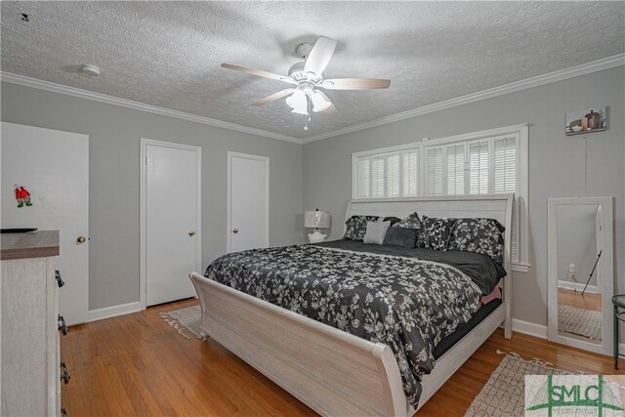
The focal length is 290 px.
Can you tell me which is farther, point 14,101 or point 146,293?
point 146,293

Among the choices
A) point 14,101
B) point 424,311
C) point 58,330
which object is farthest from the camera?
point 14,101

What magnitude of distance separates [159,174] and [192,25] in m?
2.26

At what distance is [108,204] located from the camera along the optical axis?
3482 millimetres

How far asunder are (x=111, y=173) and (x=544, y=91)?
15.7 ft

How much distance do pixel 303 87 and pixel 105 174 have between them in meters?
2.67

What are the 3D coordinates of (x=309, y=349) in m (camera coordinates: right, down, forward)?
(-0.02, 0.85, 1.78)

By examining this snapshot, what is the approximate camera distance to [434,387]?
1.76m

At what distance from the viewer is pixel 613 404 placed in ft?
6.22

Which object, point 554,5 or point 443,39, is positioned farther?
point 443,39

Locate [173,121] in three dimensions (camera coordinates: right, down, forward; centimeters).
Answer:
(-189, -118, 400)

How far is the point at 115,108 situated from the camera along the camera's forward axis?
3531 millimetres

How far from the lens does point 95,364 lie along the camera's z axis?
7.88 feet

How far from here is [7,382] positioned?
903mm

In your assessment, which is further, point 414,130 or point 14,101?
point 414,130

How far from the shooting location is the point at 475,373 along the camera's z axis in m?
2.27

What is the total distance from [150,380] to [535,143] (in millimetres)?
4045

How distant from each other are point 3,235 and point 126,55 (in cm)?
183

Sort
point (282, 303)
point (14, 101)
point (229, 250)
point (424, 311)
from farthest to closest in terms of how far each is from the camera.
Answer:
point (229, 250) → point (14, 101) → point (282, 303) → point (424, 311)

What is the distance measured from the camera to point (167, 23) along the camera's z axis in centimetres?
209

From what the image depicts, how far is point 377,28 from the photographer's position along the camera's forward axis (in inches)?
83.2

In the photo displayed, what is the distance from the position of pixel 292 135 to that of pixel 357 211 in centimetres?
186

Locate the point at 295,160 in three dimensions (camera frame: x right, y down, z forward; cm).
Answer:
(-32, -89, 550)
